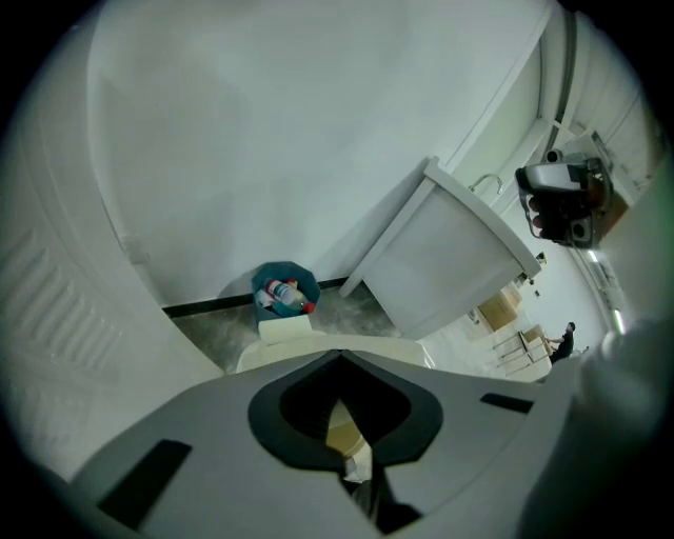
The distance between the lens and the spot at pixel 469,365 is 1032 millimeters.
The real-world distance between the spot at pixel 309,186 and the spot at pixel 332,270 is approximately 466 millimeters.
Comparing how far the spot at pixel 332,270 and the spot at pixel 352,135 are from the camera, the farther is the spot at pixel 332,270.
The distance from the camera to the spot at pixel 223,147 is 215 millimeters.
